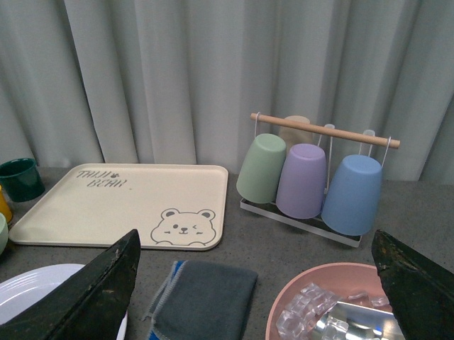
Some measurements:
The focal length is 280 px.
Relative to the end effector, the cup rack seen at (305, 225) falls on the right.
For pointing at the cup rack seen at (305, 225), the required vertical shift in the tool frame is down.
